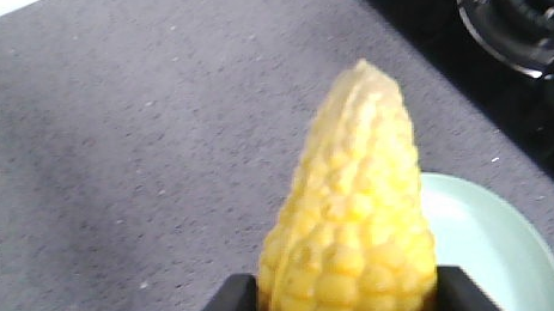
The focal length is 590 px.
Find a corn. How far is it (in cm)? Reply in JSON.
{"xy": [347, 270], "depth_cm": 9.7}
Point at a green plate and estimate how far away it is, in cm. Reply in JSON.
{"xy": [485, 237], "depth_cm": 47.4}
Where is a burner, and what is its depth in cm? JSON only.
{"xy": [530, 7], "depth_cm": 58.5}
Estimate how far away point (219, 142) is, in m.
0.48
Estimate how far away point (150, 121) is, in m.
0.48
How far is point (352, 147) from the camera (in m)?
0.10
